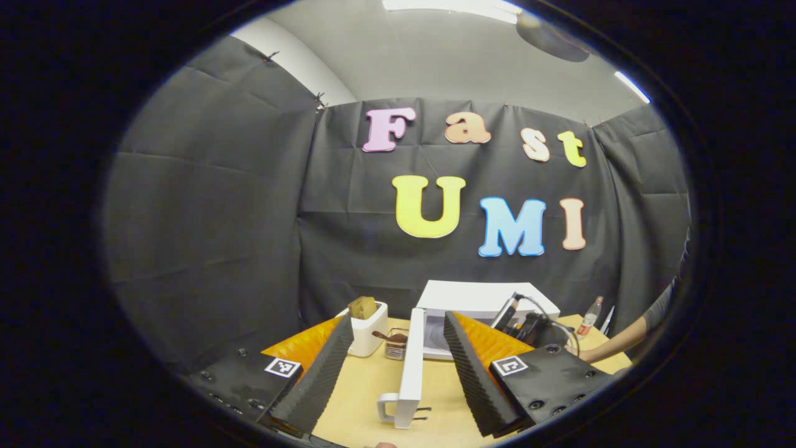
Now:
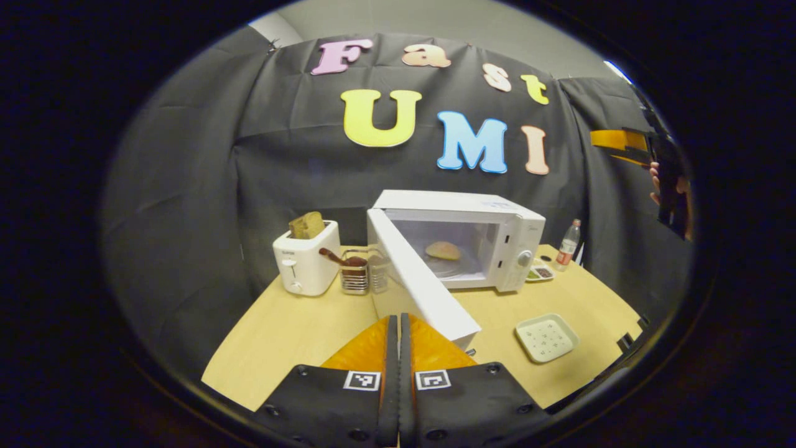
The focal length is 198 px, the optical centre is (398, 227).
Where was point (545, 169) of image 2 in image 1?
[581, 243]
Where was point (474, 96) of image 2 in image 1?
[514, 174]
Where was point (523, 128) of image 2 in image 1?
[562, 202]
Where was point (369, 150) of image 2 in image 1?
[419, 239]
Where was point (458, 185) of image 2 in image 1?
[497, 270]
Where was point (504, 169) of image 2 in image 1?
[541, 251]
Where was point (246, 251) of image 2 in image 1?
[300, 308]
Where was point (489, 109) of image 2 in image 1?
[528, 187]
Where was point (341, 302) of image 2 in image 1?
[382, 363]
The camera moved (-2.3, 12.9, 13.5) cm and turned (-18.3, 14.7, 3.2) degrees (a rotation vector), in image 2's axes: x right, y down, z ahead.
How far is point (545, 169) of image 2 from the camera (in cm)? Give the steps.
Same point in image 1: (581, 243)
Lens distortion: too large to triangulate
Estimated depth ~ 85.7 cm
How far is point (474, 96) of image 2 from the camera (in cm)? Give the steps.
Same point in image 1: (514, 174)
Lens distortion: too large to triangulate
Estimated depth ~ 73.8 cm
